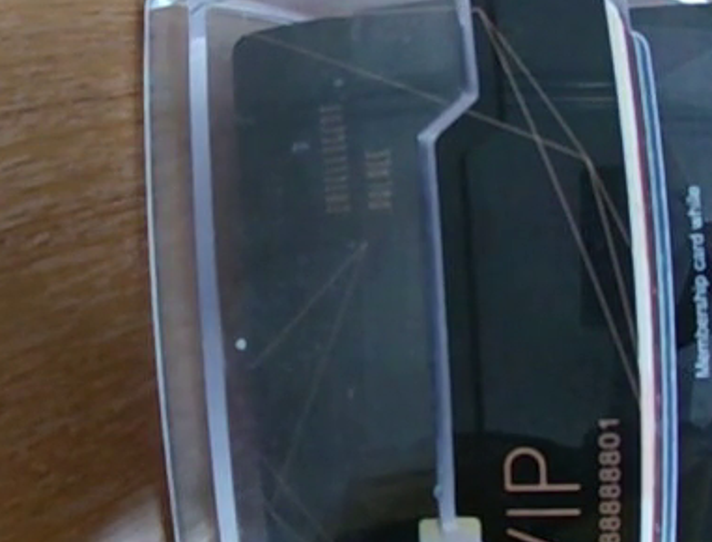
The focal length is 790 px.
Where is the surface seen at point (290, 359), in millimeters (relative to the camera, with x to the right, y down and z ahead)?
(-9, 12, 108)

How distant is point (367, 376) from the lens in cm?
10.2

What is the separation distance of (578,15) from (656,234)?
0.028m

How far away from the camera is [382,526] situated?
0.102 metres

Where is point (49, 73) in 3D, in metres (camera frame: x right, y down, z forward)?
(-0.042, -0.027, 0.101)

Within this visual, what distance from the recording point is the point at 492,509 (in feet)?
0.315

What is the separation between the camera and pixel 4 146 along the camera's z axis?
0.096 m

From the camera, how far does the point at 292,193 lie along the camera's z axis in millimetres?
106

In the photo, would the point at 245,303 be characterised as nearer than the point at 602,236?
No

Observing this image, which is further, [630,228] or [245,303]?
[245,303]

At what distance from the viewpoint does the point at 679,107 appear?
4.13 inches

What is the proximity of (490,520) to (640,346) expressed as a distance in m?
0.029

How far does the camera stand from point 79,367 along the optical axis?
102 millimetres

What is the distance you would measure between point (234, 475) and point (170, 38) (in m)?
0.066

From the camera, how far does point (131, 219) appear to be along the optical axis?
0.109 m

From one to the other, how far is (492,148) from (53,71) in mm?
60

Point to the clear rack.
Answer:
(182, 271)
